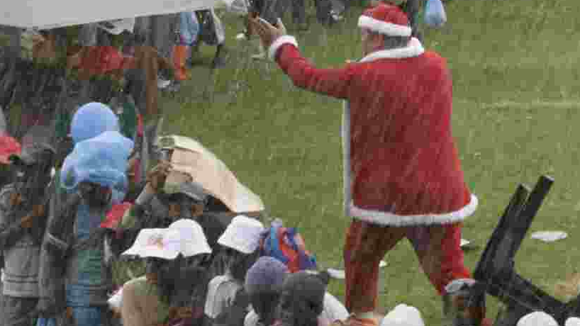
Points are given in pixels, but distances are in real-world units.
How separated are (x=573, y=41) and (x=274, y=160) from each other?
317 inches

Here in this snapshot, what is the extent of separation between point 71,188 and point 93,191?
121 millimetres

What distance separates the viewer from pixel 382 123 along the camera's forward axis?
15.8 m

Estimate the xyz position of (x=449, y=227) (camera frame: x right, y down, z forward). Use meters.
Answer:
(0.85, 0.34, 15.88)

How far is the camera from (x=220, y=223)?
1512cm

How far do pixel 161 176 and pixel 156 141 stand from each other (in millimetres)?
5326

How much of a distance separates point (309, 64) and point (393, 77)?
47 centimetres

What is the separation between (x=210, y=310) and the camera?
44.9 feet

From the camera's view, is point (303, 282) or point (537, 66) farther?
point (537, 66)

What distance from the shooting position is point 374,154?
629 inches

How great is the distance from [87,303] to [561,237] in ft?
19.7

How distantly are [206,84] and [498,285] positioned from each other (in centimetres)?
1882

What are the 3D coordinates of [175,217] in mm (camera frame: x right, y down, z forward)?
(-575, 273, 14984)

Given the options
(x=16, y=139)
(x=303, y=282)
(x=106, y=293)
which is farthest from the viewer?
(x=16, y=139)

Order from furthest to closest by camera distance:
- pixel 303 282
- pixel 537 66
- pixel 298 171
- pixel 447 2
pixel 447 2, pixel 537 66, pixel 298 171, pixel 303 282

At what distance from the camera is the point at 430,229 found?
15937 mm

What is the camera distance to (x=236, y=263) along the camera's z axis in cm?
1407

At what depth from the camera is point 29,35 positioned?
66.8ft

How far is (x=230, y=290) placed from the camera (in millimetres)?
13742

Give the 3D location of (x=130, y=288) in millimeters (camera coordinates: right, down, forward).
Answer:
(-730, 572, 13624)

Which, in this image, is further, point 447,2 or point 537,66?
point 447,2

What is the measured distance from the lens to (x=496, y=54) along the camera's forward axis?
32.3 meters

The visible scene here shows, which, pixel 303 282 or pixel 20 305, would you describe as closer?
pixel 303 282
